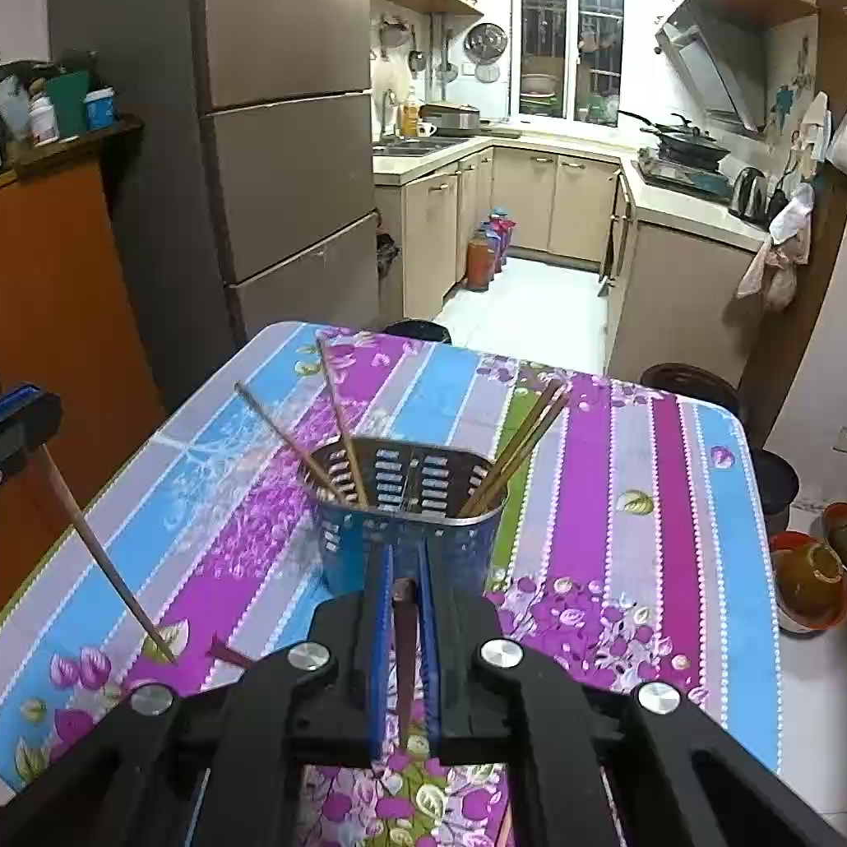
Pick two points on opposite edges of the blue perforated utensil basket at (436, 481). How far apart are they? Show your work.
Actual span ≈ 13.6 cm
Opposite edges: (313, 515), (501, 514)
Apparent span = √((501 - 313)² + (515 - 514)²) = 188 px
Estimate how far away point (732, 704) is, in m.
0.334
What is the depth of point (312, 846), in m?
0.273
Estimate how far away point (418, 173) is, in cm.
173.8
